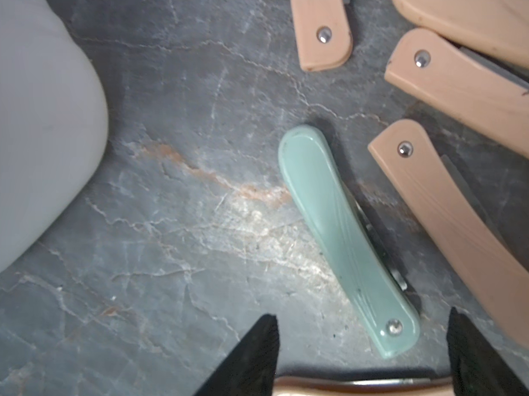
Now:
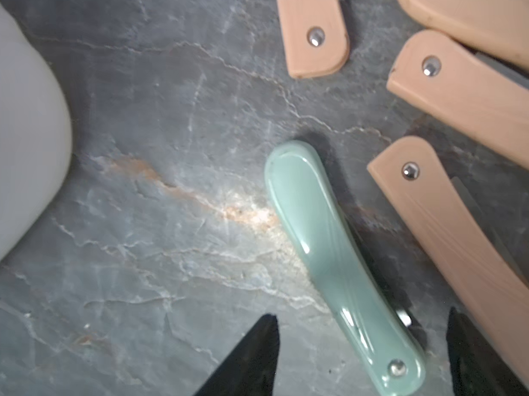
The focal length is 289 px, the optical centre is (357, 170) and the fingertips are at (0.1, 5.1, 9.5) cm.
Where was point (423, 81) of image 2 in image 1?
[416, 72]
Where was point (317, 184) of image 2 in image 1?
[324, 163]
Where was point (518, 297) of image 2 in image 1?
[500, 260]
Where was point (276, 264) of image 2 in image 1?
[286, 237]
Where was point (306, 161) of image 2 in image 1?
[316, 142]
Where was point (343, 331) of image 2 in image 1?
[347, 295]
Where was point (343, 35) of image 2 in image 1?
[347, 33]
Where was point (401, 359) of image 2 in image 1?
[398, 319]
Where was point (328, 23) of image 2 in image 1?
[335, 23]
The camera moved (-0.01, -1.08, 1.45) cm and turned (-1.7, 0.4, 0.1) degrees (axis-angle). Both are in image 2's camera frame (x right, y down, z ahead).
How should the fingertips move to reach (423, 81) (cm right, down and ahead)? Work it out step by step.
In image 1: (416, 72)
Lens distortion: small, but non-square pixels can throw off triangulation
Depth: about 8.9 cm
Right of the camera: about 2.0 cm
Down from the camera: about -2.5 cm
Offset = (right, down, depth) - fingertips = (2.0, -2.5, 8.9) - (0.1, 5.1, 9.5) = (1.9, -7.6, -0.6) cm
Between the fingers? no
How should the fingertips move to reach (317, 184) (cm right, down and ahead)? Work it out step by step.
In image 1: (324, 163)
Lens distortion: small
Without the rotation = (324, 163) rotated by (1.7, -0.4, -0.1) degrees = (322, 154)
Shift in y = 154 - 184 = -30 px
Pixels from centre = 154 - 170 = -16 px
Depth = (focal length * move down - pixels from centre * move ahead) / shift = (289 * (-1.08) - (-16) * 1.45) / (-30) = (-312.12 - (-23.2)) / (-30) = -288.92 / (-30) = 9.6 cm
Right of the camera = (x - centre x) * depth / focal length = (317 - 357) * 9.6 / 289 = -1.3 cm
Down from the camera = (y - centre y) * depth / focal length = (184 - 170) * 9.6 / 289 = 0.5 cm
Offset = (right, down, depth) - fingertips = (-1.3, 0.5, 9.6) - (0.1, 5.1, 9.5) = (-1.4, -4.6, 0.1) cm
Between the fingers? no
